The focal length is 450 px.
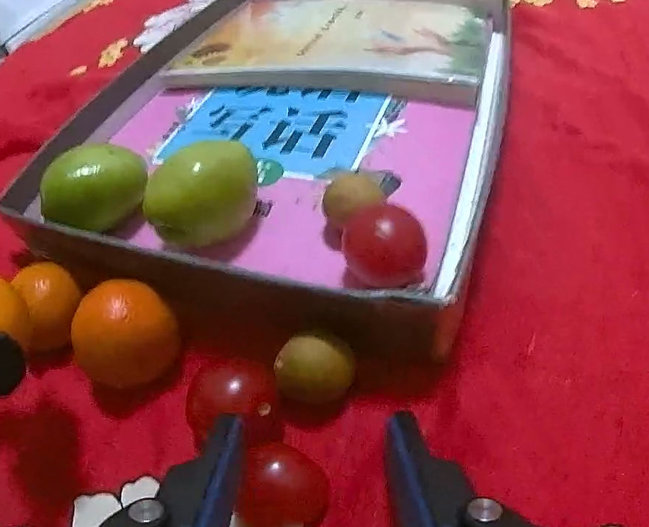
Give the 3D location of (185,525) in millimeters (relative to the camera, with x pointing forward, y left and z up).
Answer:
(70, 26, -48)

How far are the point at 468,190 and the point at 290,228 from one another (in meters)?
0.08

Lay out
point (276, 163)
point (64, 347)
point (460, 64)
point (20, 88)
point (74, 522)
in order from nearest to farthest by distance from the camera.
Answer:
point (74, 522) < point (64, 347) < point (276, 163) < point (460, 64) < point (20, 88)

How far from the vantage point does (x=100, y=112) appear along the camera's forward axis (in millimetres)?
246

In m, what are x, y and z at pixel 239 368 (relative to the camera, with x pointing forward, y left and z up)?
(0.137, 0.027, -0.033)

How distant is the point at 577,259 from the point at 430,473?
0.361 ft

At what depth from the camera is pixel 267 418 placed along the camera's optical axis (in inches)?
5.14

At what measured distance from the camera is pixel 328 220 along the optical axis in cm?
17.5

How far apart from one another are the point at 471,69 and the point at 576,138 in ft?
0.23

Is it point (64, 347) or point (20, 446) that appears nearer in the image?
point (20, 446)

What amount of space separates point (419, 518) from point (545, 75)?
25.6 centimetres

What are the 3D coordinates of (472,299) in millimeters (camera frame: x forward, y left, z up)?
(151, -52, -12)

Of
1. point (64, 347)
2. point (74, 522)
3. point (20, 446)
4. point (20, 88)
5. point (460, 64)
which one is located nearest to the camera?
point (74, 522)

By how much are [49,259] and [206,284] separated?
0.392 ft

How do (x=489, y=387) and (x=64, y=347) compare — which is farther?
(x=64, y=347)

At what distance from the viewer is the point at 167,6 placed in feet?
1.32

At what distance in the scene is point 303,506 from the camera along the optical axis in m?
0.11

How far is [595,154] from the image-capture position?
0.18m

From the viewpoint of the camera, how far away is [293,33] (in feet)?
0.97

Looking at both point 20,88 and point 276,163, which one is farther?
point 20,88

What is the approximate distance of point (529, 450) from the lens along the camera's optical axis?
11.5 centimetres

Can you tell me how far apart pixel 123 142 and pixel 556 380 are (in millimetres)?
259

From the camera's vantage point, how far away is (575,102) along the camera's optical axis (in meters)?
0.21
